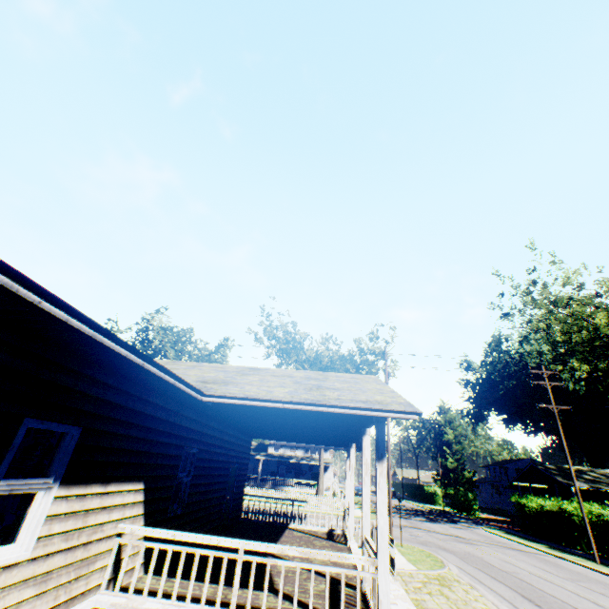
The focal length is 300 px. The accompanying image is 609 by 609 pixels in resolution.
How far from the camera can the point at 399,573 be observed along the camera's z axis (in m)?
12.2

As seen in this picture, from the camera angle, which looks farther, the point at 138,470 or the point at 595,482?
the point at 595,482

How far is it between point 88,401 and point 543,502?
34.3m

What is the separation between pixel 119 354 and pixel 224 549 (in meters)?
8.54

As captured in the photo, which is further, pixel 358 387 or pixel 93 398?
pixel 358 387

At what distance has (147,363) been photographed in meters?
4.33

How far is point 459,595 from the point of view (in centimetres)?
1042

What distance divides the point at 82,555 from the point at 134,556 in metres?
1.81

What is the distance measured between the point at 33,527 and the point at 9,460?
1.20 meters

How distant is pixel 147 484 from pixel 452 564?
616 inches

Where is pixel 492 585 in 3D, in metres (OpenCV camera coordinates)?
(7.38, 11.04, 11.95)

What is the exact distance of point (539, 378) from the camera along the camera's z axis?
198 feet

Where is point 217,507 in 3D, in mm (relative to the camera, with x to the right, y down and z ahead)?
(-3161, 7376, 11055)

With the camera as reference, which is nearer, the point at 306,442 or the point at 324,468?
the point at 306,442

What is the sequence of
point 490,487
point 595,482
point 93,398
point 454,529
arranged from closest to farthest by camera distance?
1. point 93,398
2. point 454,529
3. point 595,482
4. point 490,487

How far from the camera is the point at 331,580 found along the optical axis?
7.44 meters

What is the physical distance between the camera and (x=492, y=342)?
70.6m

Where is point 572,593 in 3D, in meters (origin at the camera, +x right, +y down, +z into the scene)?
(10.65, 11.48, 12.10)

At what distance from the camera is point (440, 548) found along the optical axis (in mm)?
17812

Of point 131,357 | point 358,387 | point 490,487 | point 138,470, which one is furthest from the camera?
point 490,487

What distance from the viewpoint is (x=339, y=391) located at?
7566 mm

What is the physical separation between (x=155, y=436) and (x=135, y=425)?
0.90m

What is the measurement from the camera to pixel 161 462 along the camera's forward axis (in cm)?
713
